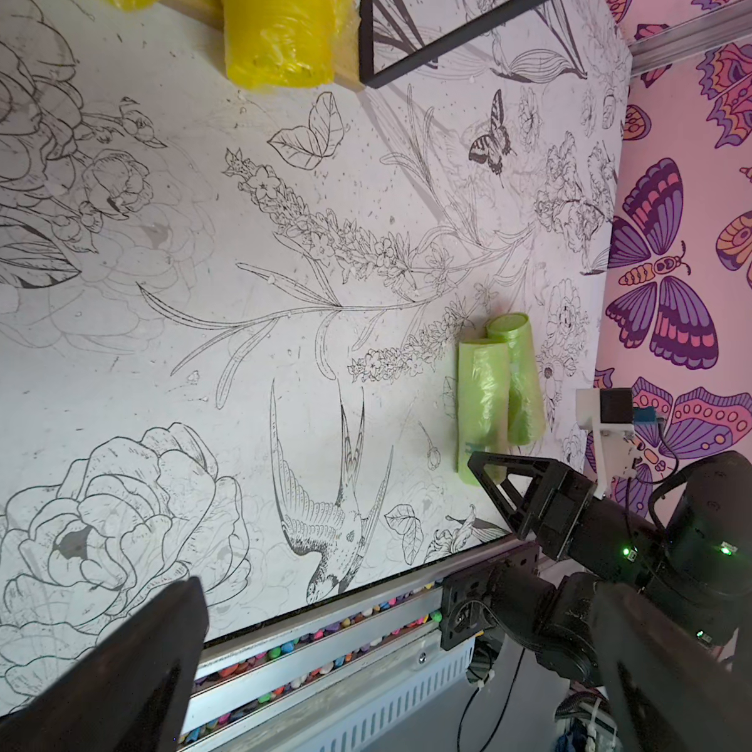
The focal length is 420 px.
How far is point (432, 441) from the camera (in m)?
0.41
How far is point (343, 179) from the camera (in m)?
0.31
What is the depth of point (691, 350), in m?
0.66
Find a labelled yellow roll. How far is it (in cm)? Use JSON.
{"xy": [507, 330], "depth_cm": 43.1}
